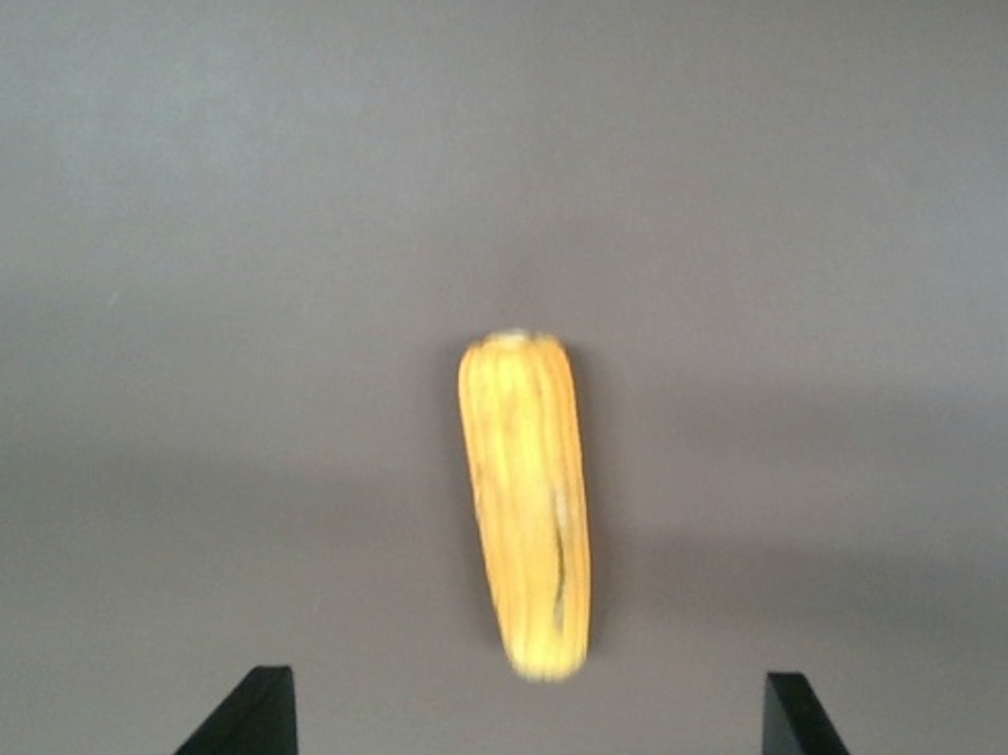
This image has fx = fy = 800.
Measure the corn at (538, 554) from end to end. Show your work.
True size: about 15.9 cm
Edges: (507, 334), (557, 680)
Size in pixels = sqrt((557 - 507)^2 + (680 - 334)^2) = 350 px
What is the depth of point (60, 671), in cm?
39.8
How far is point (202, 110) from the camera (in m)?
0.35
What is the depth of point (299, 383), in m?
0.37
